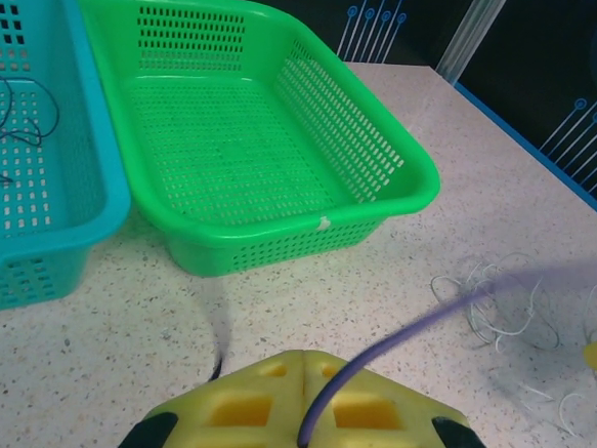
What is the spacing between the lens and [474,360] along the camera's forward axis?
34.9cm

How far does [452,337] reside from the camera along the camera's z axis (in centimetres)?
36.0

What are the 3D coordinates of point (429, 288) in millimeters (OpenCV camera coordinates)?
(130, 64, 394)

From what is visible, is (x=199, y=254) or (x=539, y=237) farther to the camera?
(x=539, y=237)

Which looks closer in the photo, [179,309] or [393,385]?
[393,385]

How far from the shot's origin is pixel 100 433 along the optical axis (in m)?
0.236

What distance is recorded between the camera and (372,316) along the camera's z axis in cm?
35.1

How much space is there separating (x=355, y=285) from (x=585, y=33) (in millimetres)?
600

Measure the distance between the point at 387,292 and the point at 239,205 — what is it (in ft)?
0.542

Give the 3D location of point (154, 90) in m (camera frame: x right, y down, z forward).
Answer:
(-0.175, -0.161, 0.481)

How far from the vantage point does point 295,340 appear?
314mm

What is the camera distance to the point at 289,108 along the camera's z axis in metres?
0.514

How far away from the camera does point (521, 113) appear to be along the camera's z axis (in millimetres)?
733

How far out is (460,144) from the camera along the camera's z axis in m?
0.624

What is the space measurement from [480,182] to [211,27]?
1.363 feet

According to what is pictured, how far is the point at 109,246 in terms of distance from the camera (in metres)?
0.324

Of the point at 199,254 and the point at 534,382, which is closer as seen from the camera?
the point at 199,254

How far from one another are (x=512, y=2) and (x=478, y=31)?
68 mm

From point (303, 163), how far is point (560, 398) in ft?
1.112

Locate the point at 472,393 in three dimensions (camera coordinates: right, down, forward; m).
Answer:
(0.144, 0.140, 0.327)

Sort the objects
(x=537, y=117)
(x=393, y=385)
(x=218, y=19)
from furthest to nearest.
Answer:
(x=537, y=117) > (x=218, y=19) > (x=393, y=385)

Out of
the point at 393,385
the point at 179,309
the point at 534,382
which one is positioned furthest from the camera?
the point at 534,382

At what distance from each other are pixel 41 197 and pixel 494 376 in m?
0.416
